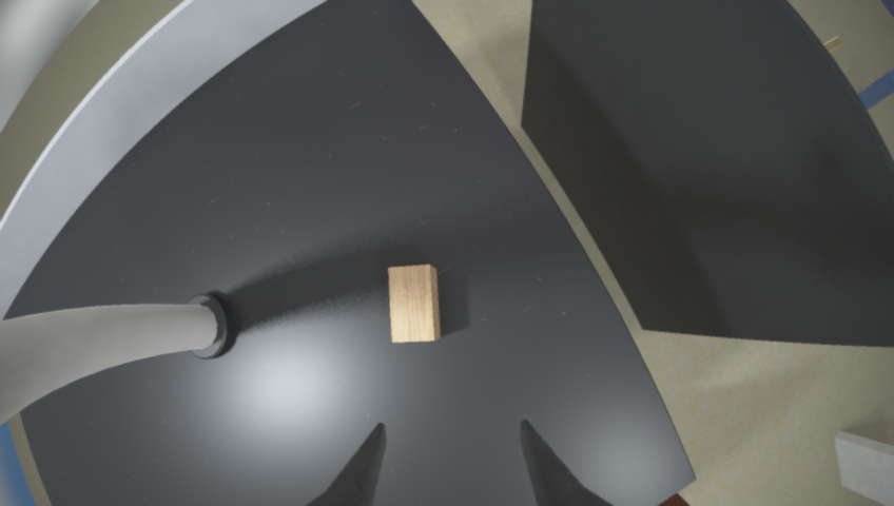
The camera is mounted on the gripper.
Camera-to-block at pixel x=413, y=304 range (centimeters)? Digits only.
38.7
For alignment with the block at pixel x=413, y=304, would you move the gripper left or right?
left
How far would my fingertips travel in a straight line to get to point x=621, y=469 (centimeters)? Digits only.
38.0
point x=349, y=311 less than 20 cm from the end effector fingertips
(Y/N)
N
Tell me if point x=431, y=505 is further right than the fingers. (Y/N)
N
